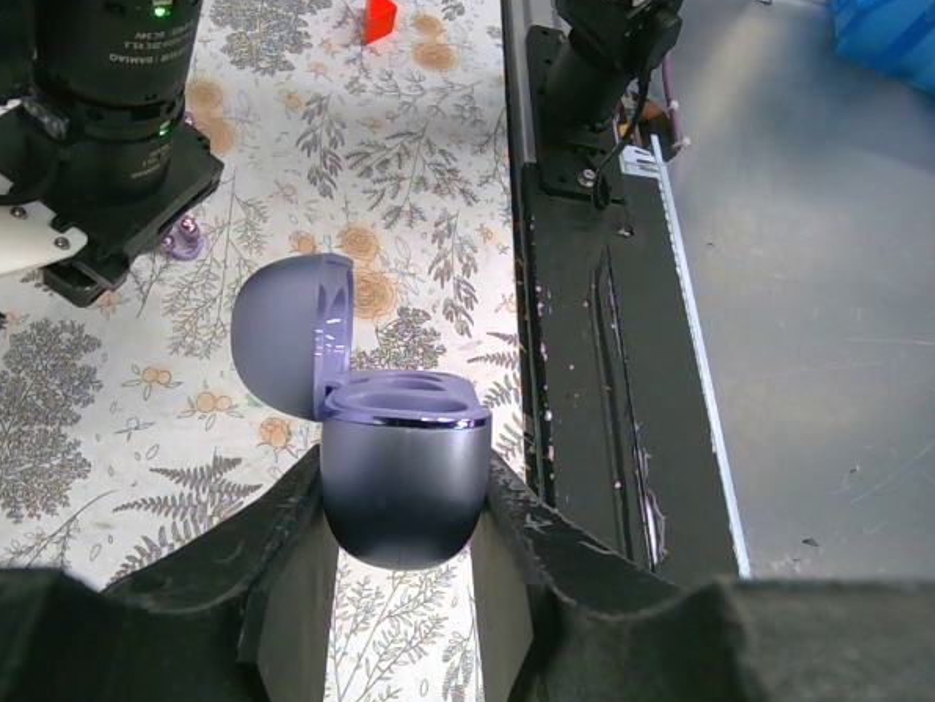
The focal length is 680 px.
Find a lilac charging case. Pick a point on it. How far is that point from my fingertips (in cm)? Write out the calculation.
Where the fingertips would meet: pixel (404, 463), depth ≈ 14.9 cm
Lilac charging case: pixel (403, 453), depth ≈ 9.9 cm
Forward = object depth − fingertip depth = 9.9 − 14.9 = -5.0 cm
Right of the fingertips ≈ 0.1 cm
Down from the fingertips ≈ -0.8 cm
Distance = √(forward² + right² + down²) = √((-5.0)² + 0.1² + (-0.8)²) = 5.1 cm
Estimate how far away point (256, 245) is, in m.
0.45
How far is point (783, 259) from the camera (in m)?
0.56
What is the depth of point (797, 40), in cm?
71.8
